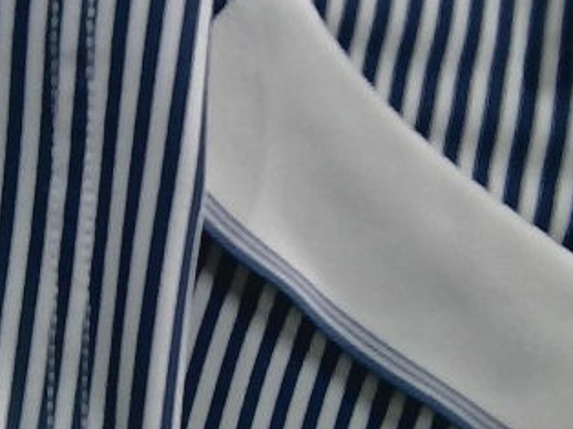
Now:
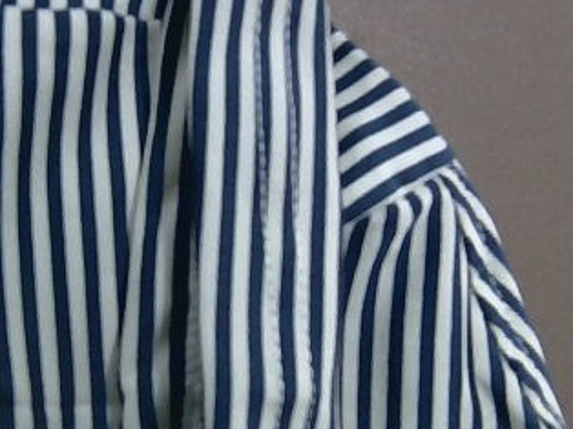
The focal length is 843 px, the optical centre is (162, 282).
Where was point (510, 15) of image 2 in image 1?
out of view
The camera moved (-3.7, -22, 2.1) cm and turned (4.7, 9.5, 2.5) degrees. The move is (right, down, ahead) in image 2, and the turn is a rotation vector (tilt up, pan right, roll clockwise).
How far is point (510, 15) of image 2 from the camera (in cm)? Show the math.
In image 1: out of view, so can't triangulate
Estimated depth ≈ 19.3 cm
